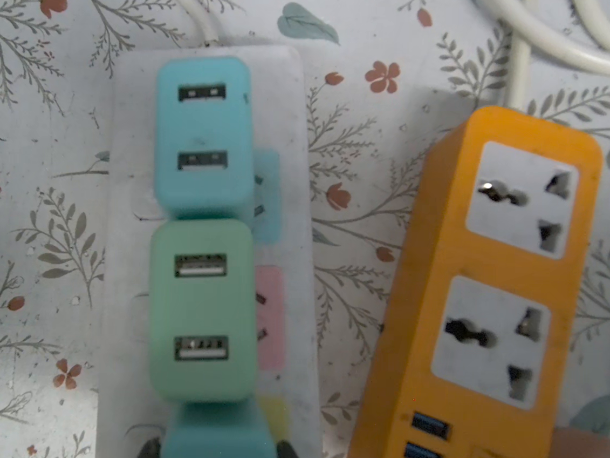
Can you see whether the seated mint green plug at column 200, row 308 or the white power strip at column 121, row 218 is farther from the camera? the white power strip
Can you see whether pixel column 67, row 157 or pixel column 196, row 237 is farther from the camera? pixel column 67, row 157
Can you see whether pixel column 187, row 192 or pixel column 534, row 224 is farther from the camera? pixel column 534, row 224
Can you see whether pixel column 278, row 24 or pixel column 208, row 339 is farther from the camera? pixel column 278, row 24
